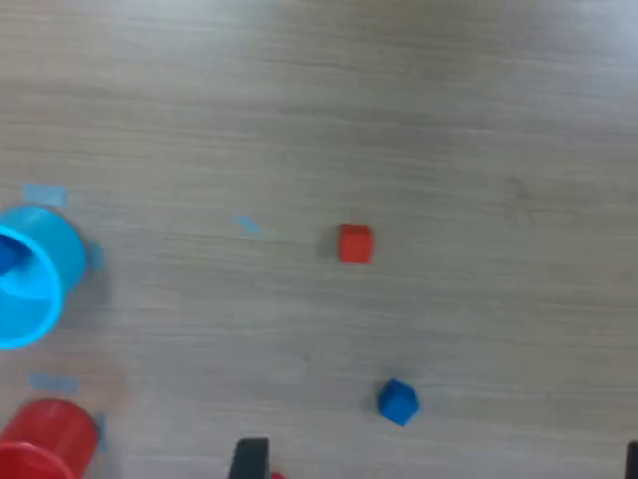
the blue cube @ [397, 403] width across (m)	0.04
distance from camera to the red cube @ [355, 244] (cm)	48
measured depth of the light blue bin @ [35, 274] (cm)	50
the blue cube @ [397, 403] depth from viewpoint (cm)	53
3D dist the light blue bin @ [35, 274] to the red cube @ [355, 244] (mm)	263
